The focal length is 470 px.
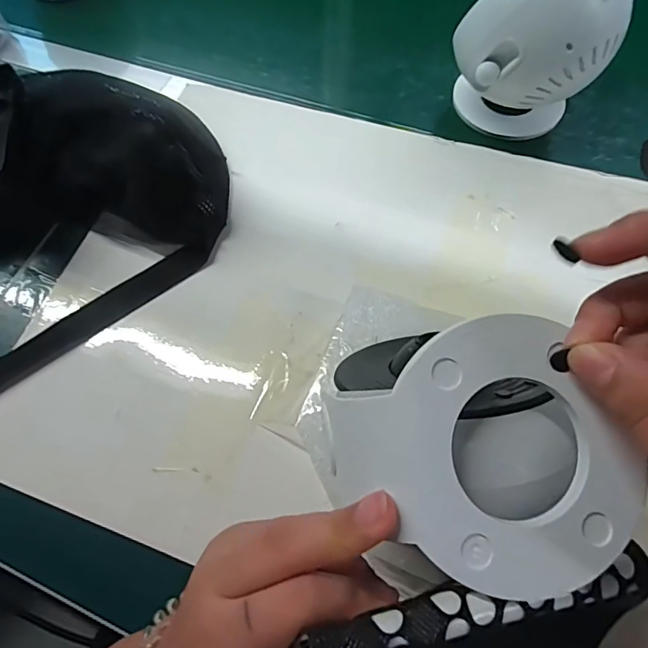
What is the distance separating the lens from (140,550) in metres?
0.288

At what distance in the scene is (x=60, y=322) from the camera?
1.078ft

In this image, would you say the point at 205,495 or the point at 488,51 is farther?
the point at 488,51

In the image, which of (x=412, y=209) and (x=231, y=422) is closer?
(x=231, y=422)

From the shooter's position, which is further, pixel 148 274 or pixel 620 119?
pixel 620 119

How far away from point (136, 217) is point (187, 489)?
7.32 inches

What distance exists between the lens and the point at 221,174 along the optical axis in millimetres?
360

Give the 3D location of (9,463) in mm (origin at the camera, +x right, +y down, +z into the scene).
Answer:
(-199, 86, 303)

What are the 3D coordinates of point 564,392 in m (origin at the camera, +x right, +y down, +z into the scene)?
(0.085, 0.023, 0.173)

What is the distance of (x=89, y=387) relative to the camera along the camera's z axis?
0.312 m

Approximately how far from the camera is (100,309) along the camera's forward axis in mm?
334

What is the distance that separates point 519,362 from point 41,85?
1.277 ft

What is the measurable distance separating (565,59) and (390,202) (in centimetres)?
14.9

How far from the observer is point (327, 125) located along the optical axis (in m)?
0.402

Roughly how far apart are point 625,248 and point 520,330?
0.042 m

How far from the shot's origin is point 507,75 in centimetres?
32.5

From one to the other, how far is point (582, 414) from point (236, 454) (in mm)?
197

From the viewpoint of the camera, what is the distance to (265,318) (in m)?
0.332

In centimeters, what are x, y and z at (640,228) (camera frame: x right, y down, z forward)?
(9.6, -3.0, 14.5)

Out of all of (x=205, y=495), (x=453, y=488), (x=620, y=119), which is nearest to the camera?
(x=453, y=488)

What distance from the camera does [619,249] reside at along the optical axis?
0.488 feet

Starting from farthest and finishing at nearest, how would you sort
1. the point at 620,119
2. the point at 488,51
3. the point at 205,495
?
1. the point at 620,119
2. the point at 488,51
3. the point at 205,495

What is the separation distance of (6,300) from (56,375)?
75 millimetres
